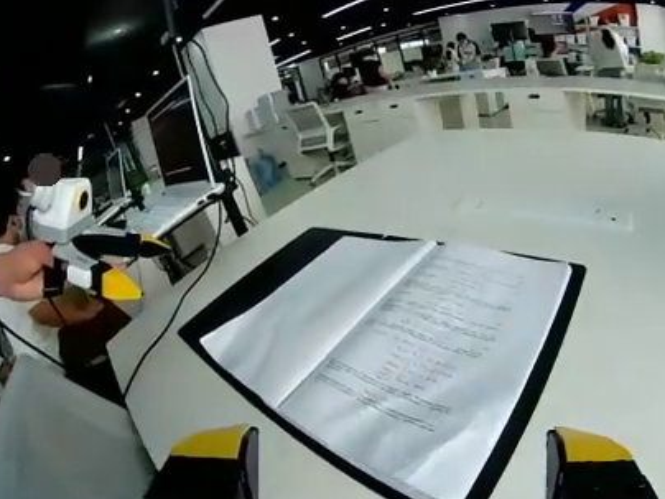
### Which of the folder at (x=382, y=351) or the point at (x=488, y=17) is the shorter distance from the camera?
the folder at (x=382, y=351)

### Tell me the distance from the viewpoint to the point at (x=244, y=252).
approx. 69.0 cm

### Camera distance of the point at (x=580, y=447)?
approx. 5.7 cm

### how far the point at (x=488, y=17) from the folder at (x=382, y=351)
approx. 618.6 cm

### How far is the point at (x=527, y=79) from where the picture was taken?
approx. 237.1 cm

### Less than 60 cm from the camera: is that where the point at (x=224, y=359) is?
yep

